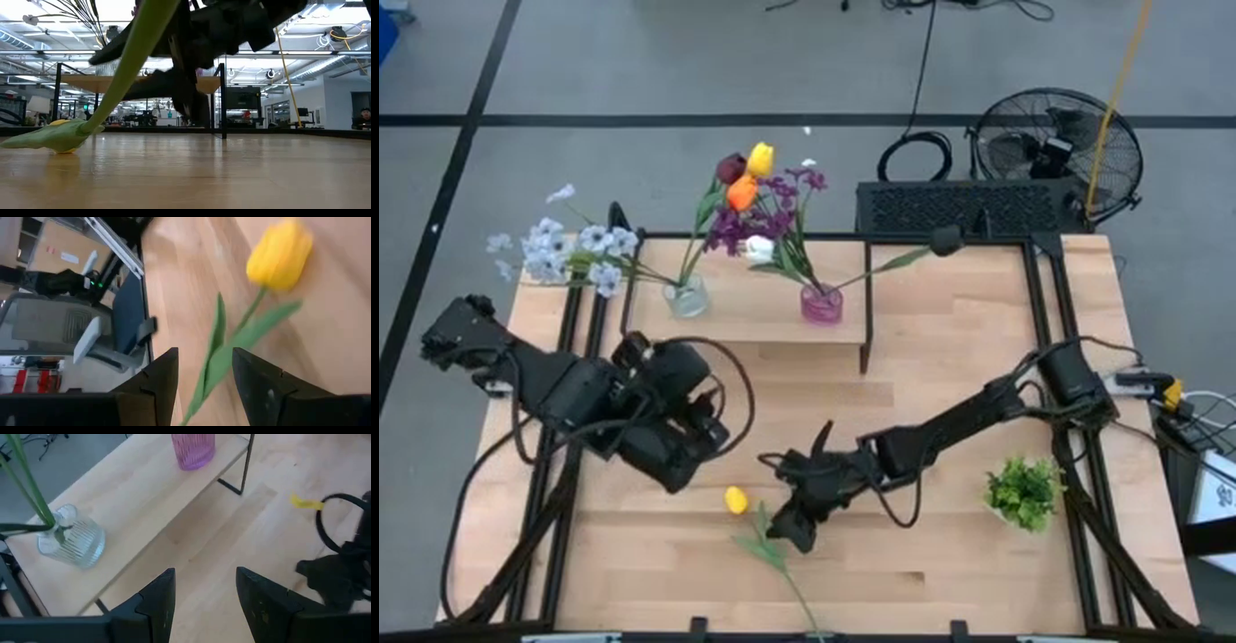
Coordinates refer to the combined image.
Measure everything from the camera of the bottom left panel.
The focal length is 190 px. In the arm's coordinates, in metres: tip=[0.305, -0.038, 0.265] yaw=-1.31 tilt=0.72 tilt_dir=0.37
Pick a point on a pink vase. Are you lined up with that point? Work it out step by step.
Pink vase: pixel (193, 448)
Going straight down, the gripper lands at: (206, 601)
Offset right in the picture ≈ -0.011 m
Offset up in the picture ≈ 0.212 m
Picture right, in the arm's axes = (cos(yaw), sin(yaw)) = (cos(-1.31), sin(-1.31)) = (0.258, -0.966)
Picture up, in the arm's axes = (-sin(yaw), cos(yaw)) = (0.966, 0.258)
Move = offset right × picture right + offset up × picture up = -0.011 × (0.258, -0.966) + 0.212 × (0.966, 0.258) = (0.202, 0.065) m
New position = tip + move = (0.305, -0.038) + (0.202, 0.065) = (0.507, 0.027) m
Length of the move = √(0.202² + 0.065²) = 0.212 m
Lined up (within 0.02 m)? 0.212 ≥ 0.02, so no
